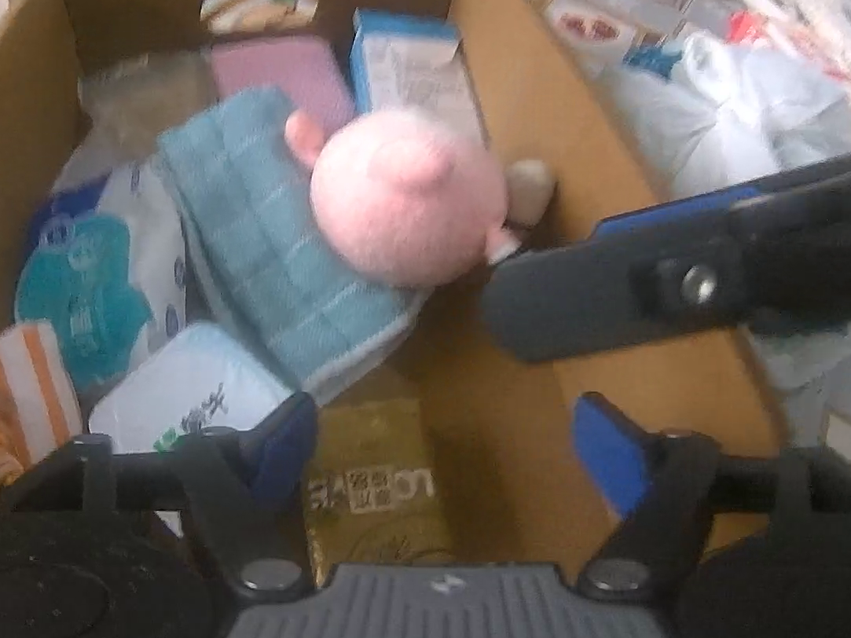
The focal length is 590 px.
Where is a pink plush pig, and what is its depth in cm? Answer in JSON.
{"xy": [405, 195], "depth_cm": 20.8}
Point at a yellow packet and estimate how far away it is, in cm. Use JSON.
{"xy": [374, 485], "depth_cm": 20.2}
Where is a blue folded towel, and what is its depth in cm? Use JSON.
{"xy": [276, 242], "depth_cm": 25.2}
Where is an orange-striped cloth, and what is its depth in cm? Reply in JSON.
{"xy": [20, 399], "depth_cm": 15.6}
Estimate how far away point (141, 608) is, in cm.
5.0
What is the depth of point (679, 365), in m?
0.182
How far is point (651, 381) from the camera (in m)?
0.197
